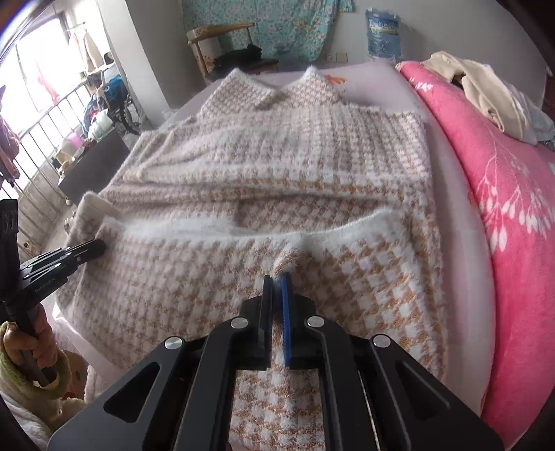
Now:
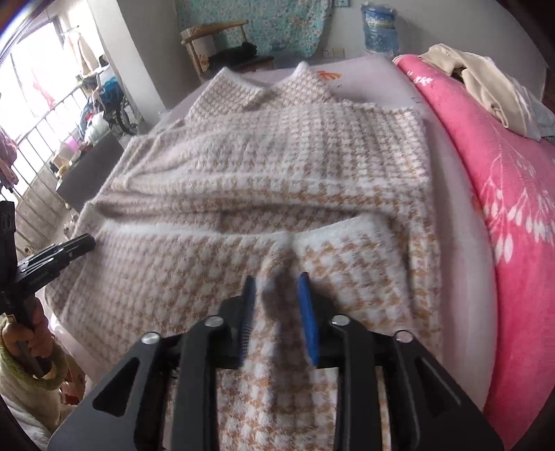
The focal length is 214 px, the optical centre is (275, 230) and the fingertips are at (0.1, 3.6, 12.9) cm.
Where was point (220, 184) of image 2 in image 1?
[240, 173]
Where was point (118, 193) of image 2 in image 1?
[130, 184]
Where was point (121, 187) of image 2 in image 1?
[134, 178]
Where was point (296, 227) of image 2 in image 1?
[310, 215]
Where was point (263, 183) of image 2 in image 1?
[283, 172]
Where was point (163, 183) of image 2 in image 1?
[181, 172]
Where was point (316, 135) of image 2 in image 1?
[327, 134]
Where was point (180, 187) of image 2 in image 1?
[200, 175]
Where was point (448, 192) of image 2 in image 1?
[446, 187]
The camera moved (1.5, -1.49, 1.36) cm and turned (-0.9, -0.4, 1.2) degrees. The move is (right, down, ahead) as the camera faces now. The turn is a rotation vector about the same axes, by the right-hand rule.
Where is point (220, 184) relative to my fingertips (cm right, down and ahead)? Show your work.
Same point in image 1: (240, 173)
Lens distortion: too large to triangulate
Depth: about 17.0 cm
Right of the camera: about -4.5 cm
Down from the camera: about -3.8 cm
From the fingertips = (right, down, depth) - fingertips = (-4.5, -3.8, 17.0) - (0.1, 3.6, 12.9) = (-4.6, -7.4, 4.1) cm
Between the fingers? no
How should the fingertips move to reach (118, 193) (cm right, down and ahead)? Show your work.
Same point in image 1: (130, 184)
Lens distortion: too large to triangulate
Depth: about 23.9 cm
Right of the camera: about -22.1 cm
Down from the camera: about -5.2 cm
From the fingertips = (right, down, depth) - fingertips = (-22.1, -5.2, 23.9) - (0.1, 3.6, 12.9) = (-22.2, -8.8, 11.0) cm
Between the fingers? no
